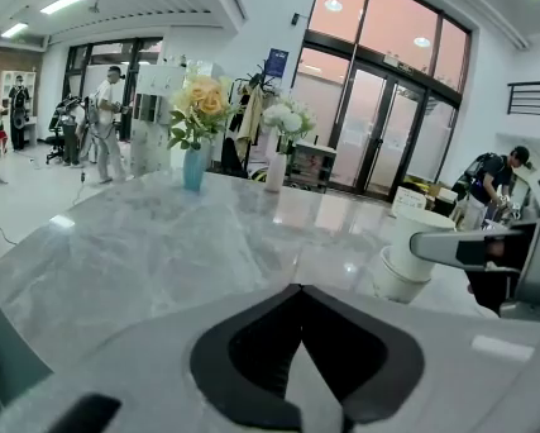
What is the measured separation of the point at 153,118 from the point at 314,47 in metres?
2.857

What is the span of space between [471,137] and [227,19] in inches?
197.61

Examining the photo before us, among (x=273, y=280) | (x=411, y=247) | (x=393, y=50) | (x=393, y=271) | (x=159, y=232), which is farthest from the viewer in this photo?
(x=393, y=50)

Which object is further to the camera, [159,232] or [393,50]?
[393,50]

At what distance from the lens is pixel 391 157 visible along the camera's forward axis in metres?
3.118

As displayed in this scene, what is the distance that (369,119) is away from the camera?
9.426 feet

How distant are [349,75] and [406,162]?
2028 mm

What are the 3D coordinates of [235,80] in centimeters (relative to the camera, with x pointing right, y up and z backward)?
(-59.6, 207.0, -253.2)

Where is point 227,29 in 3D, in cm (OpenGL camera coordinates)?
(-81.0, 287.3, -219.3)

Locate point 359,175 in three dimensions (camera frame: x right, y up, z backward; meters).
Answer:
(1.705, 0.768, -3.319)

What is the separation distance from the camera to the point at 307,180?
3.394m

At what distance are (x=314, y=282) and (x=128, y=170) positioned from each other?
3.831m

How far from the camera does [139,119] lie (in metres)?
2.482

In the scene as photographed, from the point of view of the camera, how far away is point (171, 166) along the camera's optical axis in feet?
9.398

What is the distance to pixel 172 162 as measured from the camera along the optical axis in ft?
9.290

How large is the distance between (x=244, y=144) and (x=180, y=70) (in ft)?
5.144

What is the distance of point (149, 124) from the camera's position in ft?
8.651

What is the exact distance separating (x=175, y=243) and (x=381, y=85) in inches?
154.22

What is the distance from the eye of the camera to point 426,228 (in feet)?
0.483

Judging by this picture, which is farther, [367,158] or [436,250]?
[367,158]

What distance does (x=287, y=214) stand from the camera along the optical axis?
493mm

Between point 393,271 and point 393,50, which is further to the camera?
point 393,50

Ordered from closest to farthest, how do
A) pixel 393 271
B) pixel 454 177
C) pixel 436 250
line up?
1. pixel 436 250
2. pixel 393 271
3. pixel 454 177
